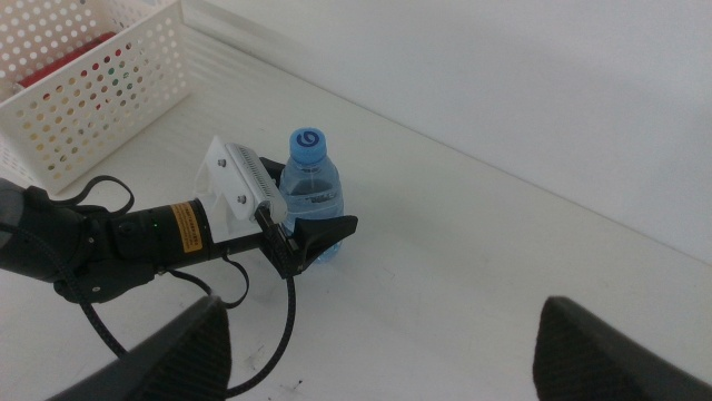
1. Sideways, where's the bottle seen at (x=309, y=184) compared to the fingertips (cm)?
5.0 left
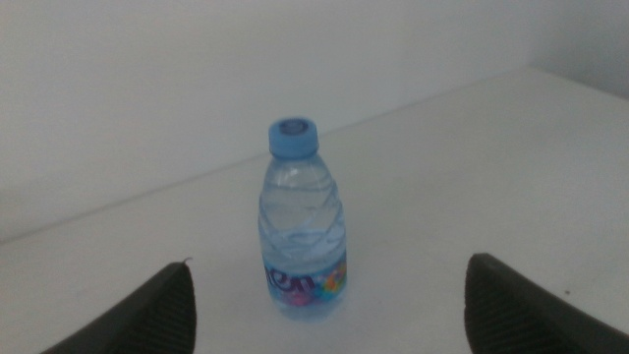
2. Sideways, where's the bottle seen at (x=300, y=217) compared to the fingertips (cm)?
1.3 left
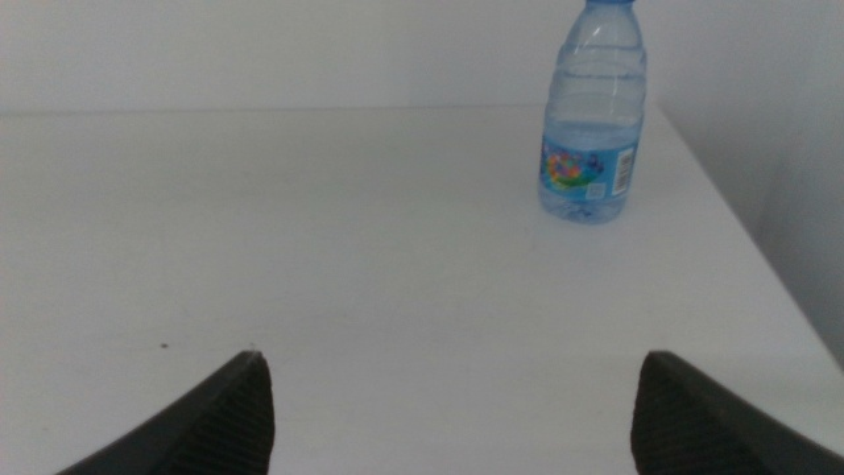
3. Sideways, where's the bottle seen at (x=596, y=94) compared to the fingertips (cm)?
10.5 right
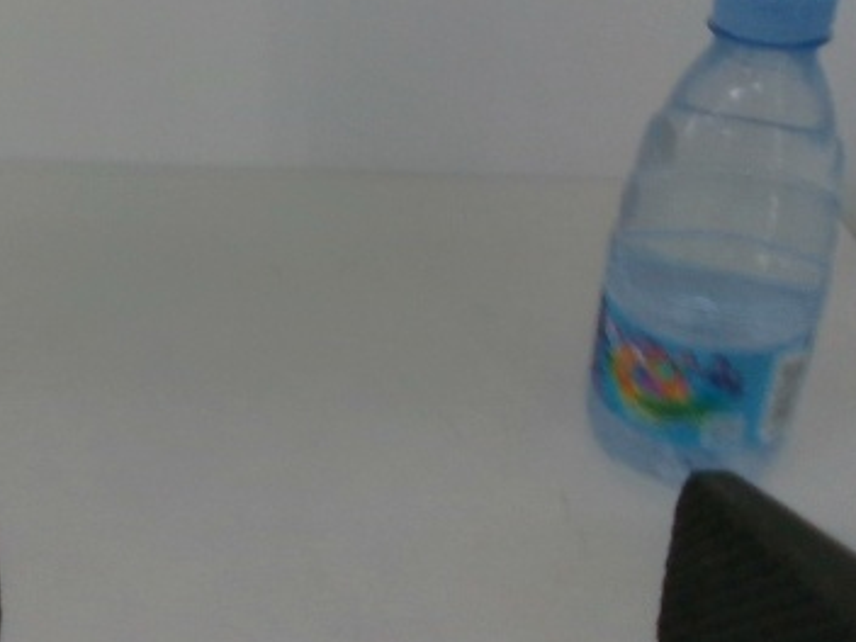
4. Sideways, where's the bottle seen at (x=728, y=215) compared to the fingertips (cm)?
12.7 right
